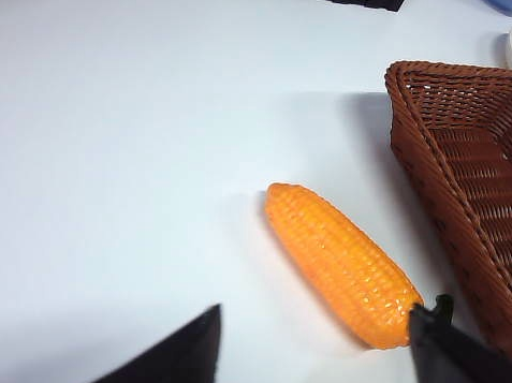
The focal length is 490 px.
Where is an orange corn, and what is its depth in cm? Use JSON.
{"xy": [370, 294], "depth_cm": 29.5}
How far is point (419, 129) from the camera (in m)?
0.362
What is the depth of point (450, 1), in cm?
67.7
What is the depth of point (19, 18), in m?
0.366
